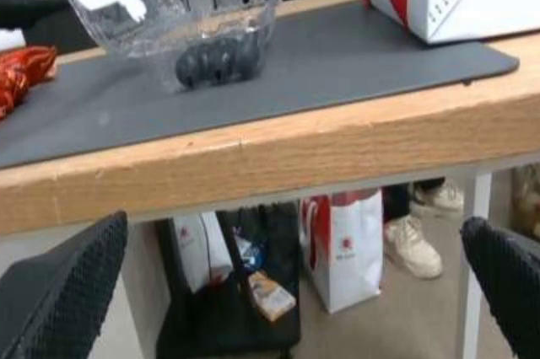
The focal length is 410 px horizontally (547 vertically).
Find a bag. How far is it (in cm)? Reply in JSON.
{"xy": [340, 224], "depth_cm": 126.1}
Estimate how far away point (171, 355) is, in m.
1.210
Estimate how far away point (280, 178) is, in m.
0.198
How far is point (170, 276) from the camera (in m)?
1.289
